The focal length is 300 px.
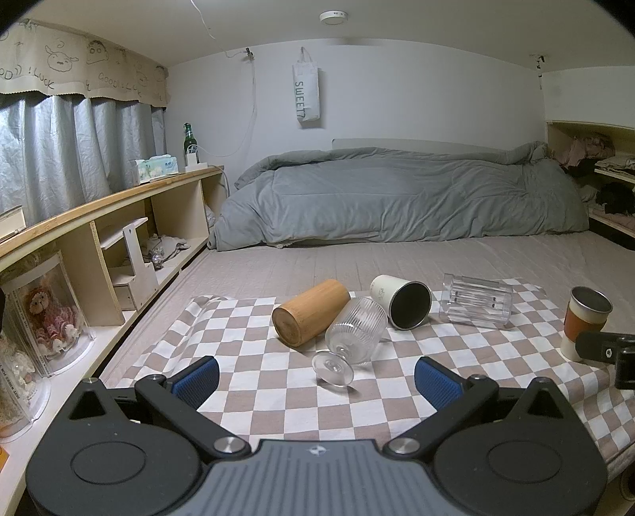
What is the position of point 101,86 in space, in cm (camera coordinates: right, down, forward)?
(-80.9, -75.8, 68.7)

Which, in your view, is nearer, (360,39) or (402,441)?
(402,441)

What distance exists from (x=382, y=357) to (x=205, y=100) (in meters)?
1.498

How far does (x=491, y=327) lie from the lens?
1.485 ft

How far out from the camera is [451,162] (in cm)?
126.6

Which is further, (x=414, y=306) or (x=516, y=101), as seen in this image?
(x=516, y=101)

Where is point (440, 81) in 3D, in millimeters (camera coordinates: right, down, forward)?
(656, -1100, 1194)

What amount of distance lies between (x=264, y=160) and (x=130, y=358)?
3.511 ft

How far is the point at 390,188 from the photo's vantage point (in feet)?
3.770

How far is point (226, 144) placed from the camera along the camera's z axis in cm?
134.0

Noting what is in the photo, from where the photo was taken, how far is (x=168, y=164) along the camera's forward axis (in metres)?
0.985

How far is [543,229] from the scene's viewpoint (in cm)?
108.1

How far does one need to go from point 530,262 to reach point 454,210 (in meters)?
0.405

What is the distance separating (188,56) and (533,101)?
1.995 meters

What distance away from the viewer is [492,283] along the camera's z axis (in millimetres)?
450

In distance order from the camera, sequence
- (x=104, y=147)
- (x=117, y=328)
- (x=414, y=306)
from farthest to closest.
(x=104, y=147), (x=117, y=328), (x=414, y=306)

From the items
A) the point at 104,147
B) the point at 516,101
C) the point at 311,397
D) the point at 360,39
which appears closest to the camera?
the point at 311,397

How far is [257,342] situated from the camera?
0.474 meters

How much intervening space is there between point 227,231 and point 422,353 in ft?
2.894

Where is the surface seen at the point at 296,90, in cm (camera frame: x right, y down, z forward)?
(-9.6, -91.7, 115.3)

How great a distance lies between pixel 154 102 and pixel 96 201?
1020 millimetres

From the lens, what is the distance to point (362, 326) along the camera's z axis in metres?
0.400

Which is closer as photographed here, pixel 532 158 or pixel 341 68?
pixel 341 68
